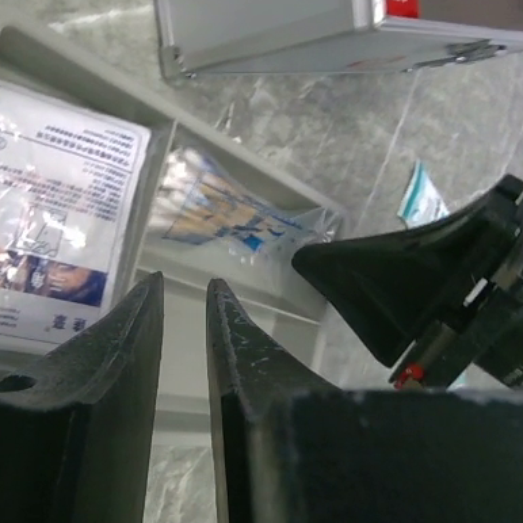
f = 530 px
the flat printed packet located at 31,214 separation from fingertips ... 7.8 centimeters.
